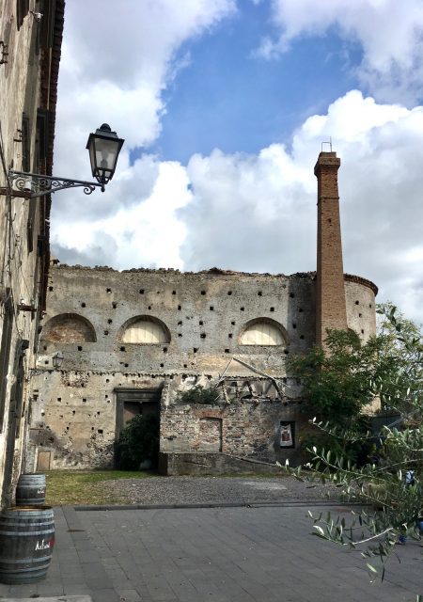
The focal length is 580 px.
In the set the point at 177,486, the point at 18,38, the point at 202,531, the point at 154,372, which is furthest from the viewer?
the point at 154,372

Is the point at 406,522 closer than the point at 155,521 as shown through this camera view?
Yes

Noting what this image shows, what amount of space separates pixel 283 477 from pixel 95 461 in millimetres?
9033

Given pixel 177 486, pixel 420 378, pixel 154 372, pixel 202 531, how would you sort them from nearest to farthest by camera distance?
pixel 420 378 < pixel 202 531 < pixel 177 486 < pixel 154 372

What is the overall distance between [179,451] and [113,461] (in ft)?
12.9

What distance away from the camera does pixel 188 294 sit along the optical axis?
2836 centimetres

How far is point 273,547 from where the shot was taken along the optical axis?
27.7ft

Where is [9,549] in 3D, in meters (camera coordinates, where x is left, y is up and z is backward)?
(2.03, -2.50, -5.81)

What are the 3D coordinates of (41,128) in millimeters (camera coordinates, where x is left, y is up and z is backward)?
(2777, 2823, -9453)

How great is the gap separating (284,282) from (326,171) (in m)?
6.07

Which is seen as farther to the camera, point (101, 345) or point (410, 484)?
point (101, 345)

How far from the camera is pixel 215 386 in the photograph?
85.4 feet

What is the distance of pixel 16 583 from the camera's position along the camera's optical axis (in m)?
5.84

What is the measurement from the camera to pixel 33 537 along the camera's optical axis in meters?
5.83

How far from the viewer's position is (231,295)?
2858cm

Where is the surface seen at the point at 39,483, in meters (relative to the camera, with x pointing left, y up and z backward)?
(3.35, -3.55, -11.20)

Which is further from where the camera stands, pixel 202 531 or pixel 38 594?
pixel 202 531

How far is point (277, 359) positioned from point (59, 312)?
1066 cm

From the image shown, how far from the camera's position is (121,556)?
7.79 m

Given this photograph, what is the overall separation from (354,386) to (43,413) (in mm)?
13075

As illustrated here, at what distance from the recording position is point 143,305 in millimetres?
27875

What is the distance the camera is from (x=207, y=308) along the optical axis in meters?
28.2

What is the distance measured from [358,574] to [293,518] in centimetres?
426
